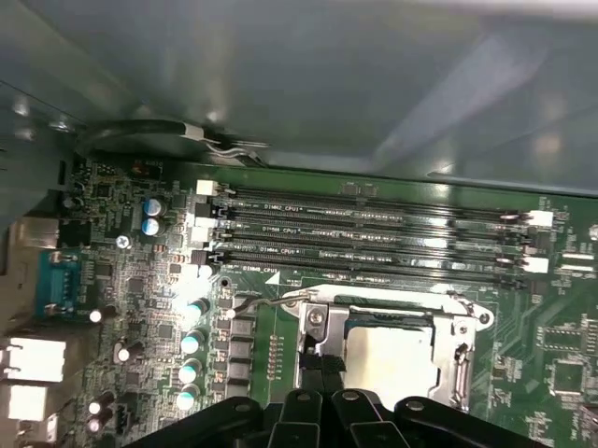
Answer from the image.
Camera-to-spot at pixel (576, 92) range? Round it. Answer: about 7 cm
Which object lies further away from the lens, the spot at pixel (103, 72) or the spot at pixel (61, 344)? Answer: the spot at pixel (61, 344)
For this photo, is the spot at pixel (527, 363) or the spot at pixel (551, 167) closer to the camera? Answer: the spot at pixel (551, 167)
